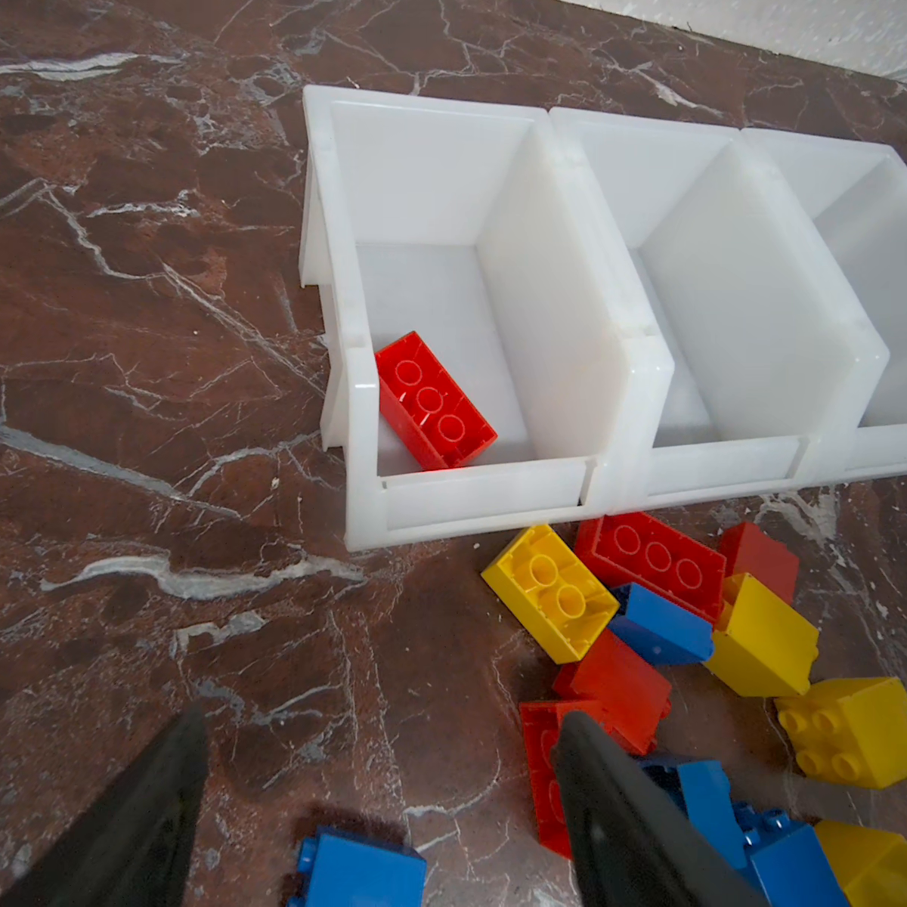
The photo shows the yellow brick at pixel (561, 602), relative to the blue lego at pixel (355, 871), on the right.
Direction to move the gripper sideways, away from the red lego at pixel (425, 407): left.
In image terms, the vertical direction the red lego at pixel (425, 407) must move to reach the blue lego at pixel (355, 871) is down.
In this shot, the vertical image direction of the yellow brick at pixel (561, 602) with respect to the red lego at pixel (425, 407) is down.
